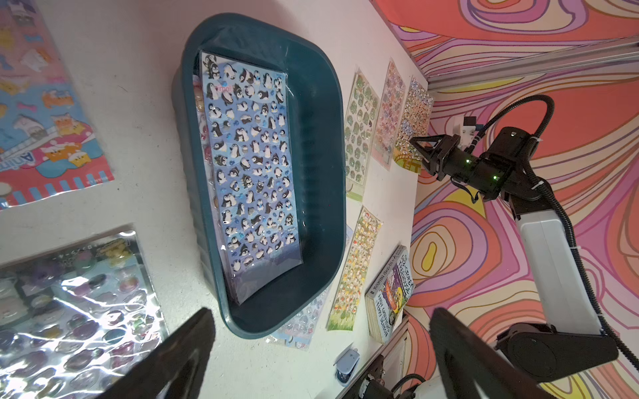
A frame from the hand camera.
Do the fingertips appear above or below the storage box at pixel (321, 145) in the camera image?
In the camera image, the fingertips are below the storage box at pixel (321, 145).
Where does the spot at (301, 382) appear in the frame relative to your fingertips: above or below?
In the frame, the spot at (301, 382) is below the fingertips.
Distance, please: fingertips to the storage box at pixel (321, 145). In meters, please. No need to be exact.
0.21 meters in a straight line.
